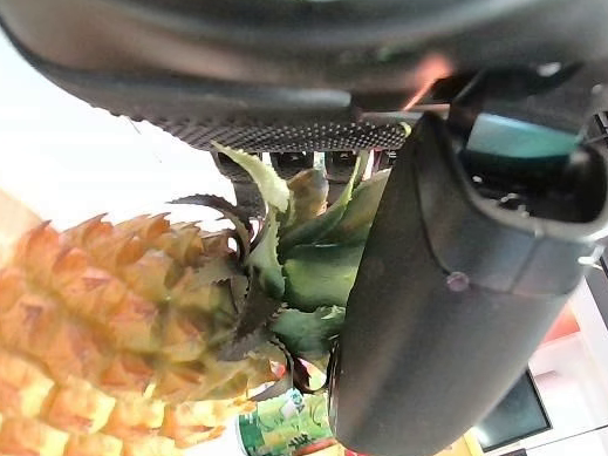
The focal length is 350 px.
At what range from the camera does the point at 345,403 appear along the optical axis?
3.09 inches

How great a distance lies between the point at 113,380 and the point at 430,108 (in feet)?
0.32

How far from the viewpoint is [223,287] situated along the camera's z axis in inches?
3.93

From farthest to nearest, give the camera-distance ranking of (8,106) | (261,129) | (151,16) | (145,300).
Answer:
(8,106) > (145,300) > (261,129) > (151,16)

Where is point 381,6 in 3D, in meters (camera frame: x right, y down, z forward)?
(0.010, -0.028, 0.047)

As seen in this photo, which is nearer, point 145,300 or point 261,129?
point 261,129

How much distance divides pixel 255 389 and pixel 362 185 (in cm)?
6.8

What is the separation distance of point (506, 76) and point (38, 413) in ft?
0.39

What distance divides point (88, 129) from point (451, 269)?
346 millimetres

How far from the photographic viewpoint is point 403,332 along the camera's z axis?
60 millimetres

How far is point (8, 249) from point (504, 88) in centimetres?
16.7

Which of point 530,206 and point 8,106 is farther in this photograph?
point 8,106

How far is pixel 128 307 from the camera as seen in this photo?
9.4 cm

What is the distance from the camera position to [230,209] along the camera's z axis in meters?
0.10

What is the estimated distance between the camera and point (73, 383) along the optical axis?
0.09 m

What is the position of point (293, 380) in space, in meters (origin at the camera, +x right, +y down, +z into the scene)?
(-0.003, 0.045, 0.103)

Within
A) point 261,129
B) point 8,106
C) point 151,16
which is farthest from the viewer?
point 8,106

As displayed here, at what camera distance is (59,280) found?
8.8 cm

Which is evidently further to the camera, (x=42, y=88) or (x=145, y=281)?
(x=42, y=88)

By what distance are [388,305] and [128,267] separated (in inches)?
2.78

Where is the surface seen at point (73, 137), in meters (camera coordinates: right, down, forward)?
(-0.178, -0.069, 0.290)

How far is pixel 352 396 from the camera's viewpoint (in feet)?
0.25

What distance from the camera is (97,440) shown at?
0.304 ft
